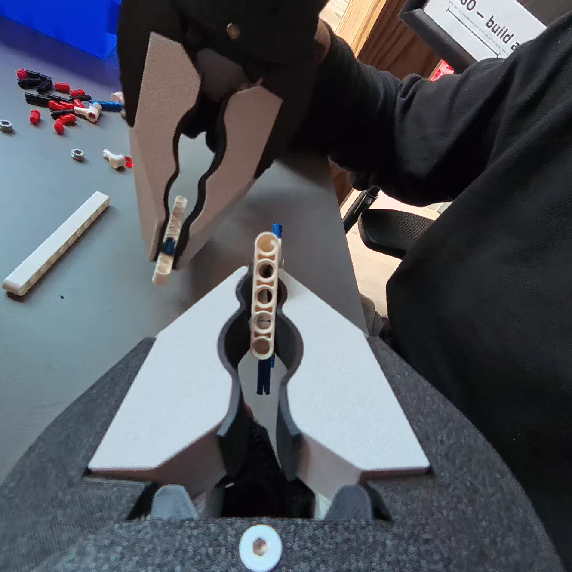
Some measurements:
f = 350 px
Euclidean the surface at column 510, row 144–the surface at column 176, row 64 (millimeters) = 280
depth to the surface at column 510, row 144 (millimeters) = 311
the surface at column 403, row 269 observed depth (millimeters) = 391
